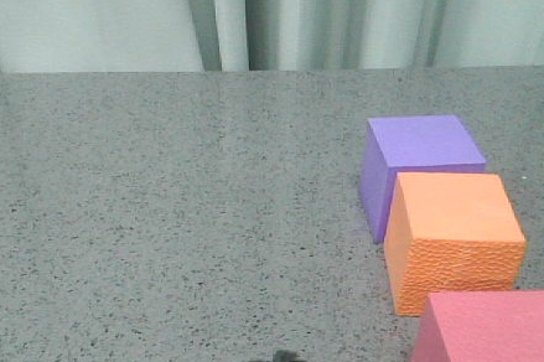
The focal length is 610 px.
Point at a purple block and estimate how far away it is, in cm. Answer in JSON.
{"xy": [424, 143], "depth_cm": 38.7}
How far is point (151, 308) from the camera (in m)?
0.357
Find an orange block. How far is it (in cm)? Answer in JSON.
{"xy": [455, 238], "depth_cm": 31.5}
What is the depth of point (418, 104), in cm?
55.1
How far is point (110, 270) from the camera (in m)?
0.382
